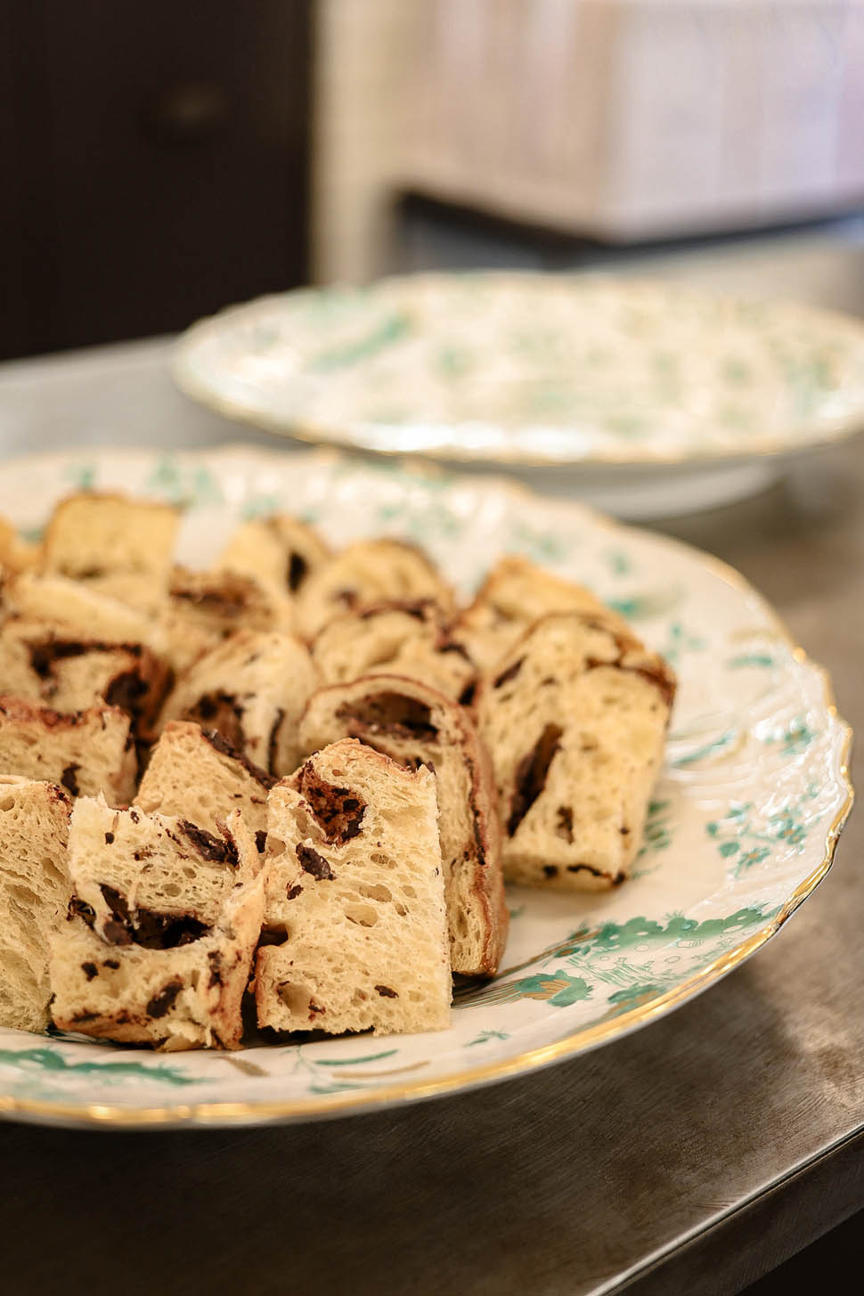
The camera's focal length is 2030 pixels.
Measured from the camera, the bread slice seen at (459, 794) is 44.0 cm away.
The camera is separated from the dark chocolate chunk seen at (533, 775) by 47.2 cm.
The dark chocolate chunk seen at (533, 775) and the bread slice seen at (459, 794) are 3.6 cm apart.
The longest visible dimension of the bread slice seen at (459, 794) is 6.6 cm.
